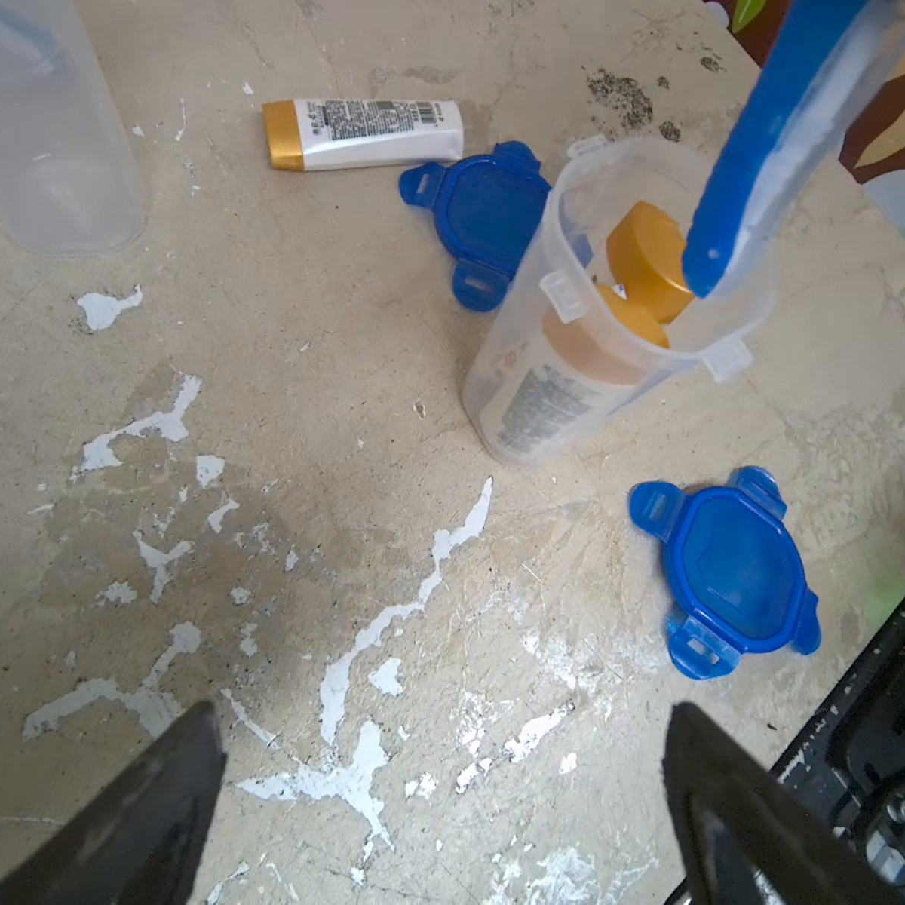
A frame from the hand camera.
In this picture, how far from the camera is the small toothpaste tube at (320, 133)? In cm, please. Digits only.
29.2

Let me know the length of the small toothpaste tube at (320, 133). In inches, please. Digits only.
4.6

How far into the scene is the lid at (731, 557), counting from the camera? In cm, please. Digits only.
28.6

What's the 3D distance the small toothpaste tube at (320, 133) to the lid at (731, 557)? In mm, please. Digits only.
326

